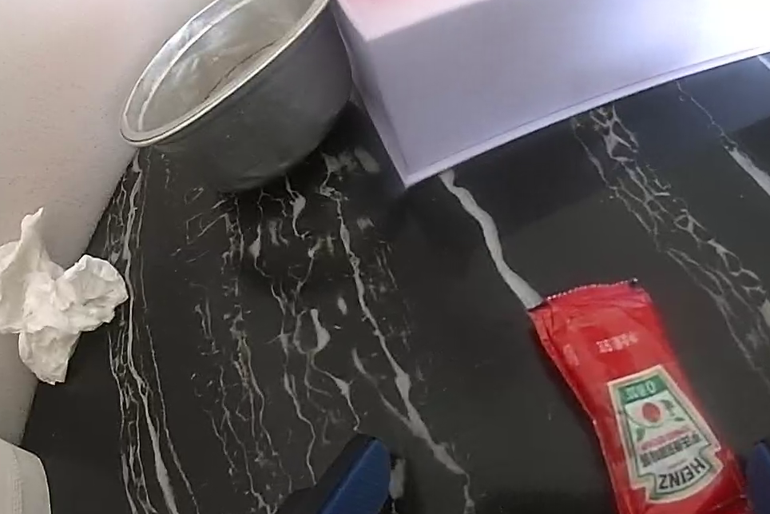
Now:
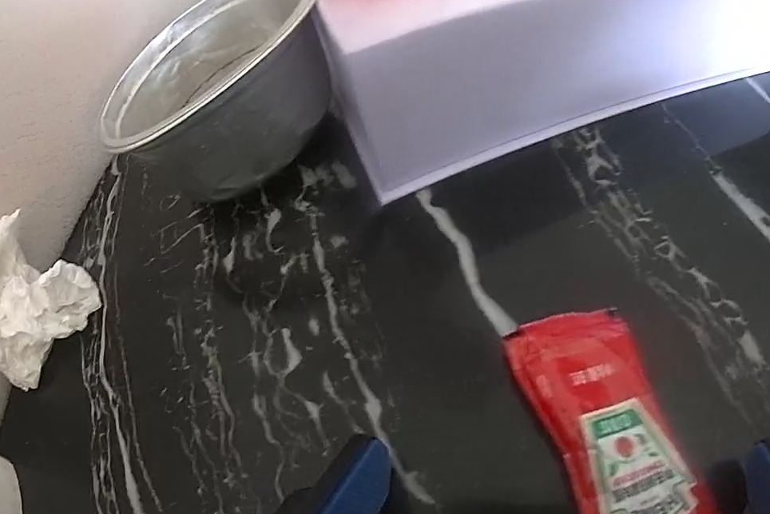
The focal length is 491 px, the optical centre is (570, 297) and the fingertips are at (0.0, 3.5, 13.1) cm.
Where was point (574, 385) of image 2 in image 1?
[600, 353]
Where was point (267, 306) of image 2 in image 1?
[295, 289]
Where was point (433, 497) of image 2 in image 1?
[462, 467]
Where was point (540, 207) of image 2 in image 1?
[561, 185]
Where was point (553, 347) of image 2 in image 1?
[577, 317]
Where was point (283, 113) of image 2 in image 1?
[305, 103]
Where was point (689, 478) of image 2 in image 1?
[714, 442]
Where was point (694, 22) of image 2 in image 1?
[704, 3]
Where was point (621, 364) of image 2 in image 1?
[644, 332]
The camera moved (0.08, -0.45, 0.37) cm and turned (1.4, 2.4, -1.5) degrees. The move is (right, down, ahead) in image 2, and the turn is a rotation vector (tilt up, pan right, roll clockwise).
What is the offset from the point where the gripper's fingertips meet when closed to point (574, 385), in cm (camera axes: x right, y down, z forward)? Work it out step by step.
Match in image 1: (600, 353)
Lens distortion: small
Without the rotation = (600, 353) rotated by (-1.4, -2.4, 1.5) degrees = (578, 366)
Disparity in y = 366 − 385 = -19 px
Pixels from centre = 366 − 297 = 69 px
Depth = (focal length × move down − pixels from centre × move ahead) ÷ disparity = (491 × (-0.45) − 69 × 0.37) ÷ (-19) = (-220.95 − 25.53) ÷ (-19) = -246.48 ÷ (-19) = 13.0 cm
Right of the camera = (x − centre x) × depth ÷ focal length = (574 − 570) × 13.0 ÷ 491 = 0.1 cm
Down from the camera = (y − centre y) × depth ÷ focal length = (385 − 297) × 13.0 ÷ 491 = 2.3 cm
From the fingertips = (right, down, depth) − fingertips = (0.1, 2.3, 13.0) − (0.0, 3.5, 13.1) = (0.1, -1.2, -0.1) cm
Between the fingers? maybe
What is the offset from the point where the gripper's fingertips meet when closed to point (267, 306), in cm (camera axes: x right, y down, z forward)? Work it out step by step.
Match in image 1: (295, 289)
Lens distortion: too large to triangulate
Estimated depth ≈ 13.3 cm
Right of the camera ≈ -9.5 cm
Down from the camera ≈ 0.3 cm
From the fingertips = (right, down, depth) − fingertips = (-9.5, 0.3, 13.3) − (0.0, 3.5, 13.1) = (-9.5, -3.2, 0.2) cm
Between the fingers? no
